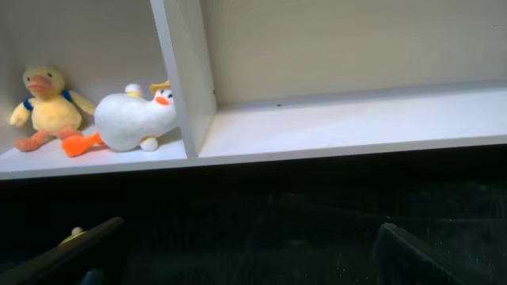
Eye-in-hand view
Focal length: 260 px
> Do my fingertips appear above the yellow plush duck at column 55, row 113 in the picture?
no
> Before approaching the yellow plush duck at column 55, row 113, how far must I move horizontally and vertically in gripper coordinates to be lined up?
31.1 cm to the left, 7.3 cm down
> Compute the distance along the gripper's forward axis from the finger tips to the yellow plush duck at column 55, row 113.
roughly 29.7 cm
